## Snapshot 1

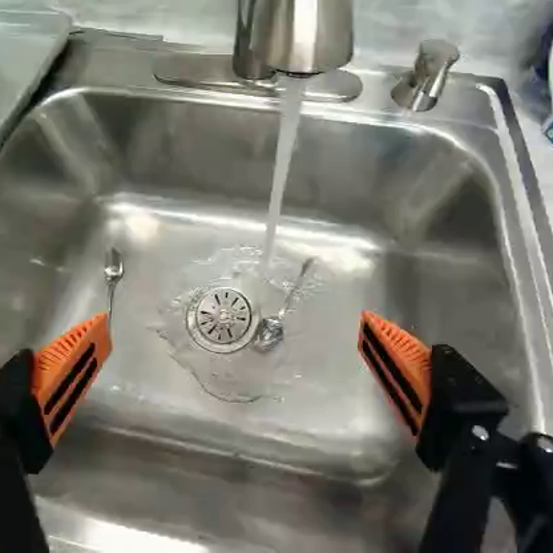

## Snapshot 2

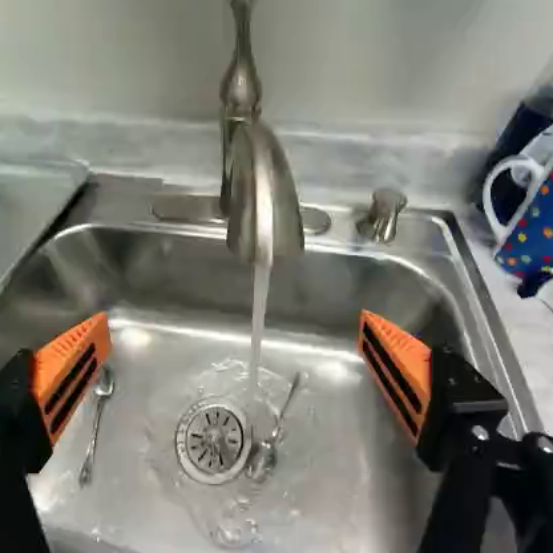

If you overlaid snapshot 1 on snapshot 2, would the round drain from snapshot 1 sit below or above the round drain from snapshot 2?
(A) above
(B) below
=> A
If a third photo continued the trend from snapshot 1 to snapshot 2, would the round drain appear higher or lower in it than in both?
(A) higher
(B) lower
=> B
